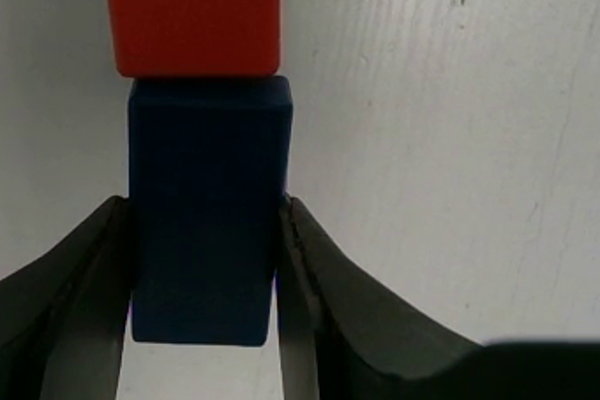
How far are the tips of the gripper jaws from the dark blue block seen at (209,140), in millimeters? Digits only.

27

